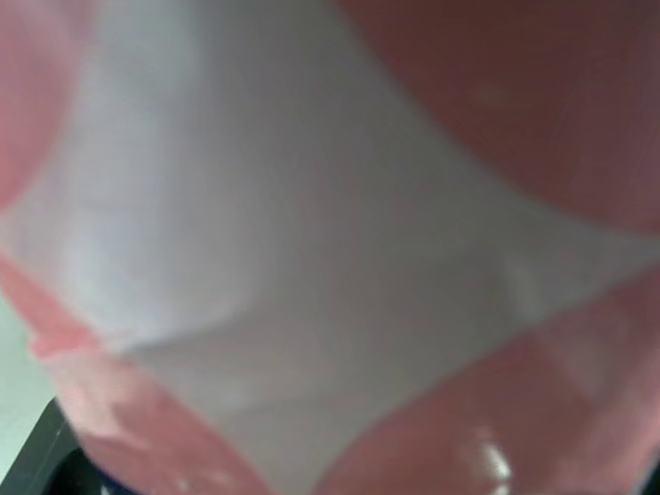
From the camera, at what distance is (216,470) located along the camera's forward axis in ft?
0.230

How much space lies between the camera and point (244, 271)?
0.122 meters

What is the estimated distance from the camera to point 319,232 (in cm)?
12.3

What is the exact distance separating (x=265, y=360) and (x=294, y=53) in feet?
0.220

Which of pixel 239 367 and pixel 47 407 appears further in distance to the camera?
pixel 239 367

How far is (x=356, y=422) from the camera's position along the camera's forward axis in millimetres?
83

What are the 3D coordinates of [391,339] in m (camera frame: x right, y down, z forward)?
(0.013, 0.019, 0.098)

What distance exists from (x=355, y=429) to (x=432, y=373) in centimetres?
1.7

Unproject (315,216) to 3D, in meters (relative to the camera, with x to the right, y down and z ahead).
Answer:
(-0.004, -0.008, 0.123)

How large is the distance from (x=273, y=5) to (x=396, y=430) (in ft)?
0.320

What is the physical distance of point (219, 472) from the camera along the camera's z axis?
70 mm

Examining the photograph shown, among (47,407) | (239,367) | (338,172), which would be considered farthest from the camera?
(338,172)

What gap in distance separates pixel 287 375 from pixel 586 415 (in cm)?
5.0

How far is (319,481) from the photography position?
0.075 metres

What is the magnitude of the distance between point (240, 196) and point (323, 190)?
0.071ft

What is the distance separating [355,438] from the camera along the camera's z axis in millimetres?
81

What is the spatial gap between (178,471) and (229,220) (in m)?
0.070

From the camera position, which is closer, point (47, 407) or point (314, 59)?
point (47, 407)

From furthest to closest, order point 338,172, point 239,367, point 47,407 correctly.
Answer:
point 338,172 → point 239,367 → point 47,407

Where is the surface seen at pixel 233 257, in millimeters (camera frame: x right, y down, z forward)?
(-26, 3, 125)

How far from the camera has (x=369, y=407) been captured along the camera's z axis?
0.085 m

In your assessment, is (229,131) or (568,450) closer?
(568,450)

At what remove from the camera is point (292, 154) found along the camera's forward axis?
11.2 cm
